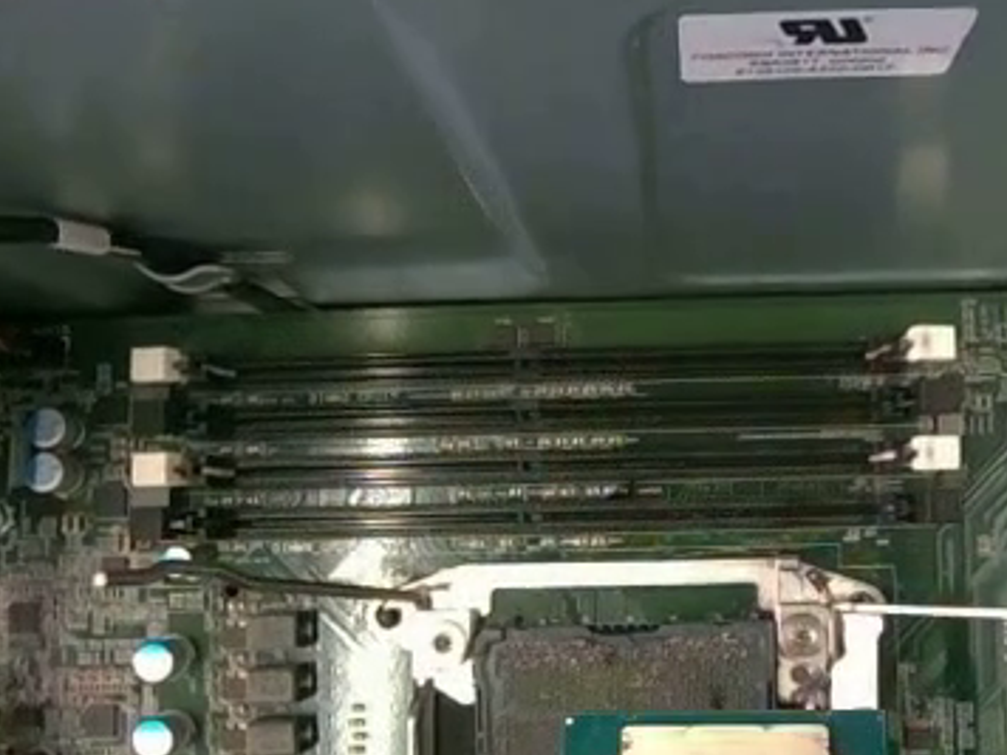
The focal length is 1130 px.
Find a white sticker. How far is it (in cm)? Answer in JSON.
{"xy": [810, 43], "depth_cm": 11.8}
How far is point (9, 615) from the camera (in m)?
0.23
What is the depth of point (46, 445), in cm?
22.1
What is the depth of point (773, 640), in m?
0.22
